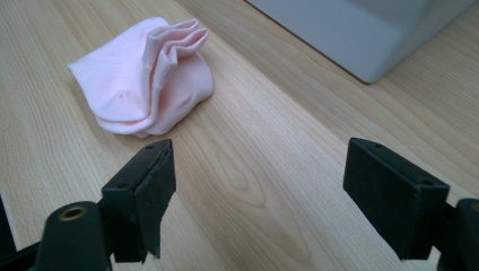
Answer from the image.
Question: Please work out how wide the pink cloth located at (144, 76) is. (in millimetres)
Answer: 78 millimetres

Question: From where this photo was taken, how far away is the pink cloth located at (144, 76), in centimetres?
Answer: 14.3 centimetres

